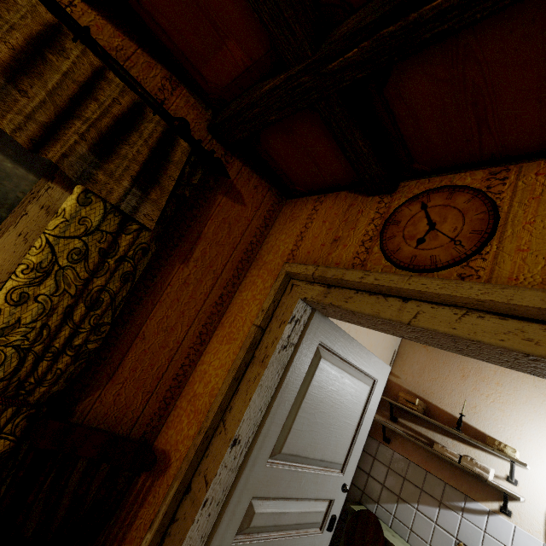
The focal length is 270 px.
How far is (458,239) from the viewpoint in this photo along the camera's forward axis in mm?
1088

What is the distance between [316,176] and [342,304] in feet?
3.08

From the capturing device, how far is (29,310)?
1.11 meters

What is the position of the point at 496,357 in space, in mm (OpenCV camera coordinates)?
(755, 286, 920)

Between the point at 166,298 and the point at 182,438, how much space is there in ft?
2.60

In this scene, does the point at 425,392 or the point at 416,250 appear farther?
the point at 425,392

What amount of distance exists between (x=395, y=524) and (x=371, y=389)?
190 centimetres

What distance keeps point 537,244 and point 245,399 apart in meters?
1.34

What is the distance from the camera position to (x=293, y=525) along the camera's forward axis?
63.1 inches

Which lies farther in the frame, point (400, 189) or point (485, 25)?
point (400, 189)

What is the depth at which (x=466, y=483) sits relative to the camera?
261cm

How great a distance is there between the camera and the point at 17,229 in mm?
1184

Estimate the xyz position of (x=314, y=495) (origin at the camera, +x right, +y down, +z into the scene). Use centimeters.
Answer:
(26, 139, 170)

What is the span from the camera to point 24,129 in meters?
1.02

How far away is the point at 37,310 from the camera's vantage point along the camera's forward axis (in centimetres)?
113

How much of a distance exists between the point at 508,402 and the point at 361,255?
268 cm

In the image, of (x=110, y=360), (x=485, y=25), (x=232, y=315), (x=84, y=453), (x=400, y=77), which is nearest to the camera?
(x=485, y=25)

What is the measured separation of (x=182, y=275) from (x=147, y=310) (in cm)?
28

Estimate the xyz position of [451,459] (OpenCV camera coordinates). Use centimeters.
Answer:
(167, 174, 255)

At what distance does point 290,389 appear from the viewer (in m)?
1.47

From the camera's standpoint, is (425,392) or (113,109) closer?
(113,109)

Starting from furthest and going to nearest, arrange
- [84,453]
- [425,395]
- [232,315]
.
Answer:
[425,395] → [232,315] → [84,453]

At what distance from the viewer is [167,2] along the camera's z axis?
47.5 inches
